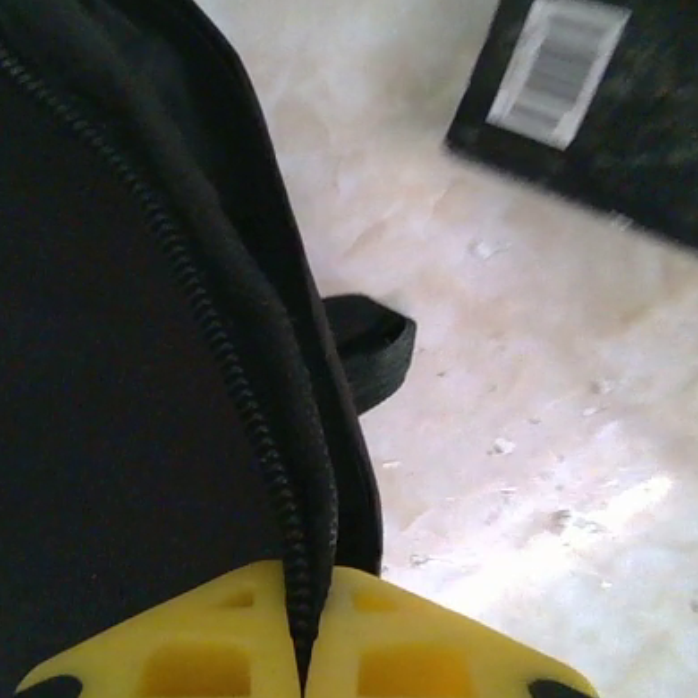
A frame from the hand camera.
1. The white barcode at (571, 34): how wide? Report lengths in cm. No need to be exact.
Roughly 3 cm.
